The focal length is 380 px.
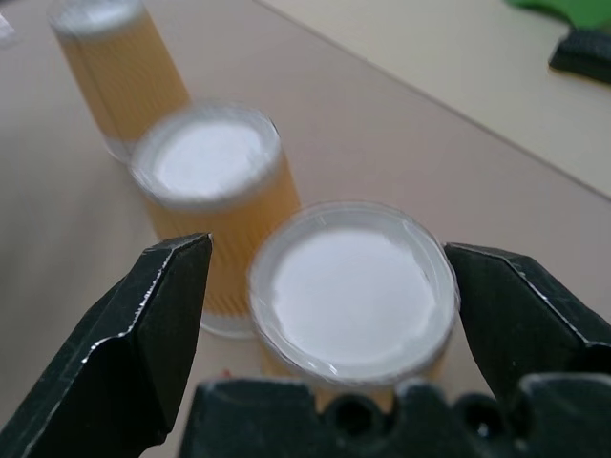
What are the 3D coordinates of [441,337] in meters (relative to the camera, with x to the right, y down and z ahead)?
(0.032, 0.025, 0.086)

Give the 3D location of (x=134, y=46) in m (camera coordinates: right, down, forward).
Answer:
(-0.094, -0.103, 0.211)

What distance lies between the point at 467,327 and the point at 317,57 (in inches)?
11.80

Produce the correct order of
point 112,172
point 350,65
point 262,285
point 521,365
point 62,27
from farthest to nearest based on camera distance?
1. point 350,65
2. point 112,172
3. point 62,27
4. point 262,285
5. point 521,365

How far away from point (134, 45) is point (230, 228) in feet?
0.487

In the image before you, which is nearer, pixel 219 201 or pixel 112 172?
pixel 219 201

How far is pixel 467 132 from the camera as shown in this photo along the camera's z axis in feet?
0.840

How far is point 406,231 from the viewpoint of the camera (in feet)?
0.340

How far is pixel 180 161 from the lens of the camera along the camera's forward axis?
13.3cm

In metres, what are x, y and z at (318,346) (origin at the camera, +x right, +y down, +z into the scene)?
(0.004, 0.028, 0.089)

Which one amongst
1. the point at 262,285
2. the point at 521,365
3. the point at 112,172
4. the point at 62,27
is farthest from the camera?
the point at 112,172

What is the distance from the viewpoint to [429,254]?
0.322 ft

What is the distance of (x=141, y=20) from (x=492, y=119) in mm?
232

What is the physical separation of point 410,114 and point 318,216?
193mm

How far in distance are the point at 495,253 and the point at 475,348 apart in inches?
0.96

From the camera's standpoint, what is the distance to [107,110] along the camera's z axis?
0.227m

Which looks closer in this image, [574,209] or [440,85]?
[574,209]

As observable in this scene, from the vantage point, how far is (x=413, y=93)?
0.289 meters

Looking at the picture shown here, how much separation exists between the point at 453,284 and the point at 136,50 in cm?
21.2

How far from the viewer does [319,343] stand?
0.089m

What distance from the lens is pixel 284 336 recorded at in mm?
91

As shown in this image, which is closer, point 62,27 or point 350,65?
point 62,27

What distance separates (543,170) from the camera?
0.750ft
